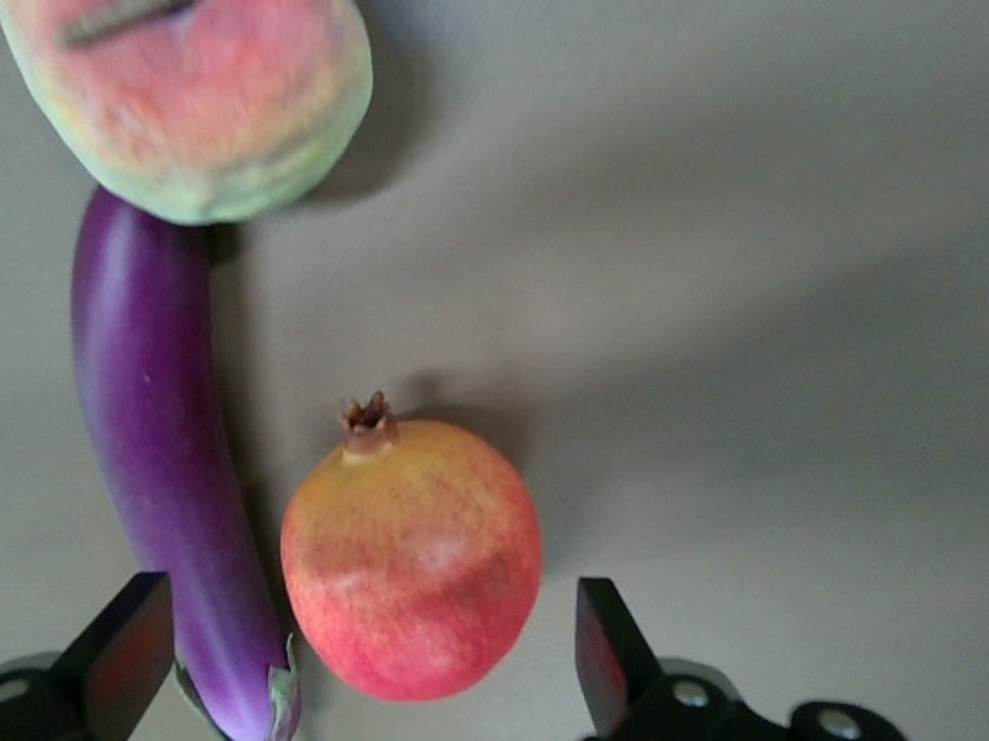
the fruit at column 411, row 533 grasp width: 7.1 cm
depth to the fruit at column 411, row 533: 17.1 cm
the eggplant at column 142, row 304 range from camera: 19.2 cm
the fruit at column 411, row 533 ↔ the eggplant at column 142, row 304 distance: 9.8 cm
